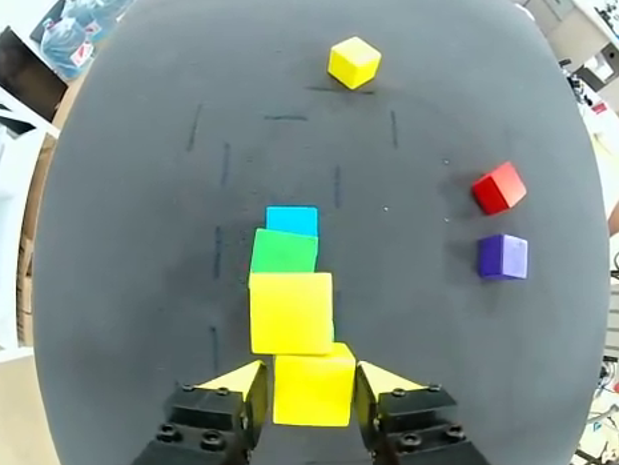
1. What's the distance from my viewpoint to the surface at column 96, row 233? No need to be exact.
~7 in
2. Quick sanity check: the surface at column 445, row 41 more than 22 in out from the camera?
No
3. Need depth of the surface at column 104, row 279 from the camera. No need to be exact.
~7 in
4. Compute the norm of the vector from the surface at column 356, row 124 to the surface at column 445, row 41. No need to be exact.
~7 in
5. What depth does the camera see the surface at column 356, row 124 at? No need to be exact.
~8 in
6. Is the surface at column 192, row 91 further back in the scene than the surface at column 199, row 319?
Yes
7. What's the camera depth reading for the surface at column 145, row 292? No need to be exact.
~7 in
